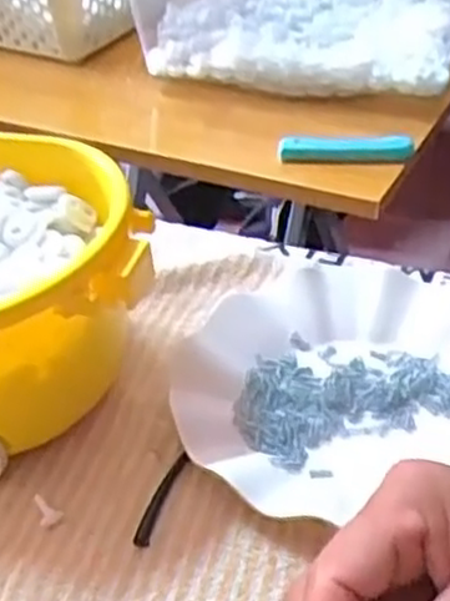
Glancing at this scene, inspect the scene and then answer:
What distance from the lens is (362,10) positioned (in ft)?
2.758

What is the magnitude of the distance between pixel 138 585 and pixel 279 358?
15.8 centimetres

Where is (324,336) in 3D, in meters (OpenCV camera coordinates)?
(0.056, 0.020, 0.474)

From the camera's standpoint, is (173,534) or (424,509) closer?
(424,509)

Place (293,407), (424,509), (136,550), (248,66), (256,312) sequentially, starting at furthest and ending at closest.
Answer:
(248,66)
(256,312)
(293,407)
(136,550)
(424,509)

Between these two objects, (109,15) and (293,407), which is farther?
(109,15)

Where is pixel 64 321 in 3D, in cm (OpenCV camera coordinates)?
(-6.9, 0.9, 36.7)

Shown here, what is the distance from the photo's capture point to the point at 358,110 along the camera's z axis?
27.63 inches

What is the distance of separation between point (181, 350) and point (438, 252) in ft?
3.705

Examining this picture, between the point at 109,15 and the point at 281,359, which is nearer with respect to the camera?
the point at 281,359

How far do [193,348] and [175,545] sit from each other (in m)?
0.113

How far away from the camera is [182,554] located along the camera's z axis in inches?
14.47

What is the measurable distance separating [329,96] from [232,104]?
0.082 m

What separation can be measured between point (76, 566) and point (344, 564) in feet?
0.500

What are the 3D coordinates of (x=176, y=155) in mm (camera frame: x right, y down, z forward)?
(-38, -111, 681)

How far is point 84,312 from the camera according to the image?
0.368m

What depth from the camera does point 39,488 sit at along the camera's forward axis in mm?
397

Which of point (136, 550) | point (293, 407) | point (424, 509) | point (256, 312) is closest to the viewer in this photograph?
point (424, 509)

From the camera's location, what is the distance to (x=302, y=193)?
0.641m

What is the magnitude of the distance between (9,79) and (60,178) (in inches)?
14.79

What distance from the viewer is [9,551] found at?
370mm

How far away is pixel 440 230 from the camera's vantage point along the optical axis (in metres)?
1.480

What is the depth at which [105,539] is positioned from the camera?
37.5 centimetres
